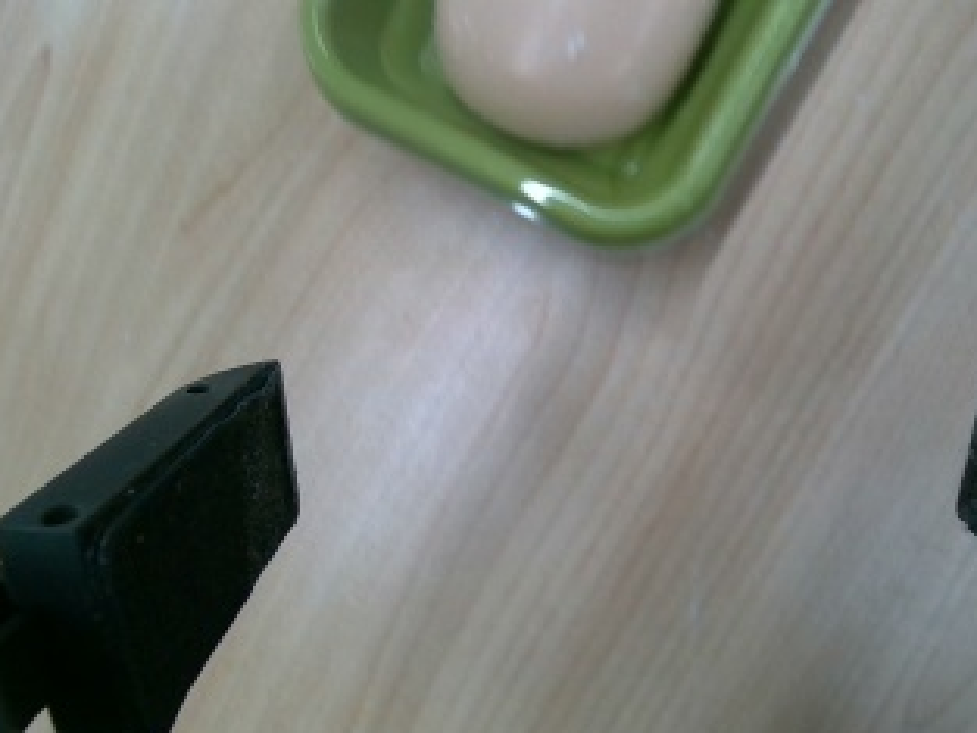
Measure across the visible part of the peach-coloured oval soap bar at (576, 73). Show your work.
Physical size ≈ 4.6 cm
Endpoints: (447, 73), (682, 73)
Apparent size = 682 - 447 = 235 px
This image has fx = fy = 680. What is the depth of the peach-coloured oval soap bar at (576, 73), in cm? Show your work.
Depth = focal length * physical size / apparent size = 680 * 4.6 / 235 = 13.3 cm
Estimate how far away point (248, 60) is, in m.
0.17
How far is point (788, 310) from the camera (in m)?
0.16
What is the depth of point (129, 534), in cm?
5.9
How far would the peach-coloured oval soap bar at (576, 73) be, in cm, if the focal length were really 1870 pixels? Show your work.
Depth = focal length * physical size / apparent size = 1870 * 4.6 / 235 = 36.6 cm
